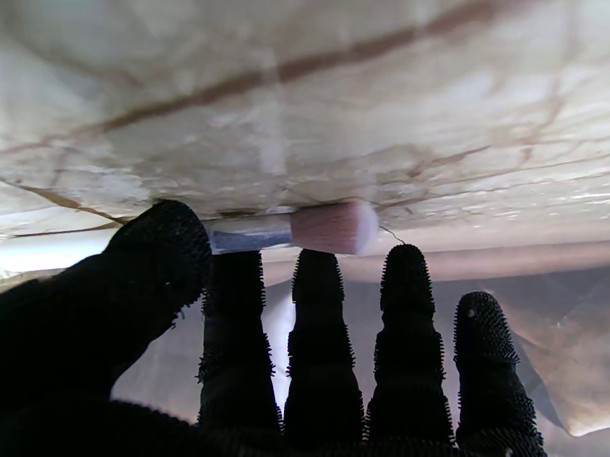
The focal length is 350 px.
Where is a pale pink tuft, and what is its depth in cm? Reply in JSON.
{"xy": [334, 229], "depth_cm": 10.6}
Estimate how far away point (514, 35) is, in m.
0.032
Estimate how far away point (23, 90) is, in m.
0.036
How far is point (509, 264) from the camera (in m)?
0.377
